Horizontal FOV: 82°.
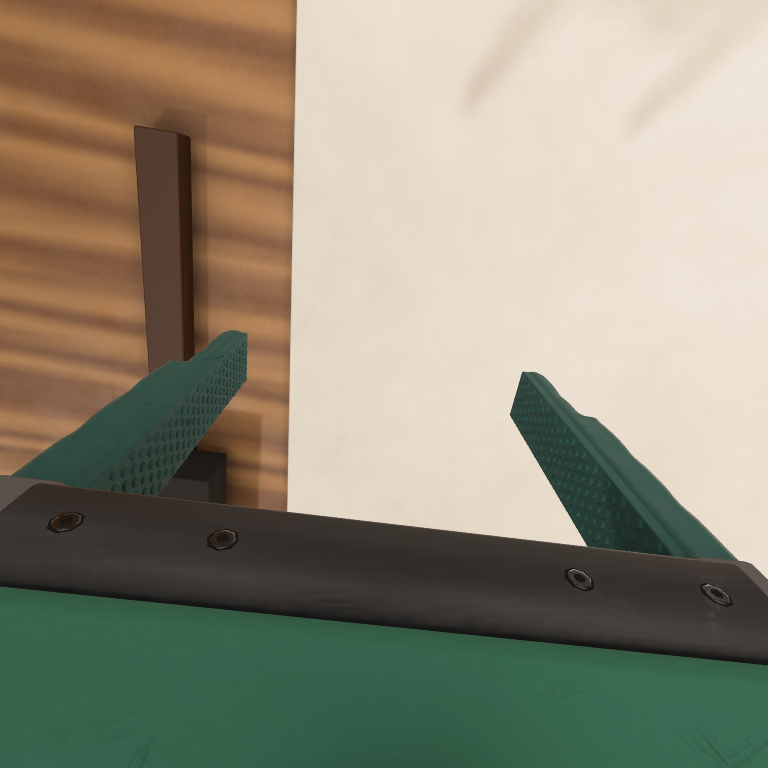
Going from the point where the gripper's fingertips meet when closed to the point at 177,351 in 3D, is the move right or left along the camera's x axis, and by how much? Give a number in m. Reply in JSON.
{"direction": "left", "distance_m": 0.198}

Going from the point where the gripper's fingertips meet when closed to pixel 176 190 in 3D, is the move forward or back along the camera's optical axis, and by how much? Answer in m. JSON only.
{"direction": "forward", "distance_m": 0.156}

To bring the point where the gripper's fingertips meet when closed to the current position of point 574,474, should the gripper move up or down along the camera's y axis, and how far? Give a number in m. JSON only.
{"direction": "down", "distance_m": 0.034}

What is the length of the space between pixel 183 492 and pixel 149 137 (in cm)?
31.8

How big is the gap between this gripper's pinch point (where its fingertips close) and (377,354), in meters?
0.24

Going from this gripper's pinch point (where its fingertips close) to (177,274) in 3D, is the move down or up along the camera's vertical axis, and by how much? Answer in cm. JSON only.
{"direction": "up", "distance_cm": 9.4}

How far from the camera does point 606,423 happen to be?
18.69 inches

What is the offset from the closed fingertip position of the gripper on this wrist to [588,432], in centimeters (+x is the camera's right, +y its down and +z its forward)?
(7.1, 2.1, -5.7)

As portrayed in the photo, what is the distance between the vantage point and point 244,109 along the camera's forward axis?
0.37 metres

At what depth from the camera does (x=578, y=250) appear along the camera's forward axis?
40.5 cm

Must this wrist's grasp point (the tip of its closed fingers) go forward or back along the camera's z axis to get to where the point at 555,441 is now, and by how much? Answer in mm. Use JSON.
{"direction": "back", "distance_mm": 45}

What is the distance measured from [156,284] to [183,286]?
0.02 m

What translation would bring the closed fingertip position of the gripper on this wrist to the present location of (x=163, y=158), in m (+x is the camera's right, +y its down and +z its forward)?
(-0.180, -0.180, 0.147)

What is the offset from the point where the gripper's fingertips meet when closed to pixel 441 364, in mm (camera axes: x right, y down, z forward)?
(59, -16, 239)

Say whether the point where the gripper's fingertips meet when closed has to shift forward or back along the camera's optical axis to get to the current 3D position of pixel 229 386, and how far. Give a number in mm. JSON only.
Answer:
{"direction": "back", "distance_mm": 26}

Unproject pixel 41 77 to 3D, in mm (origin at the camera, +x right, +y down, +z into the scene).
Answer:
(-280, -251, 357)

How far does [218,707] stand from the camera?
1.83 inches

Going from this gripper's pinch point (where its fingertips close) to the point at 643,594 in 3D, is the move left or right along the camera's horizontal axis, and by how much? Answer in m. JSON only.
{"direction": "right", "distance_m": 0.043}

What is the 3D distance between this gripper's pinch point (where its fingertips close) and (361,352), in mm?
236
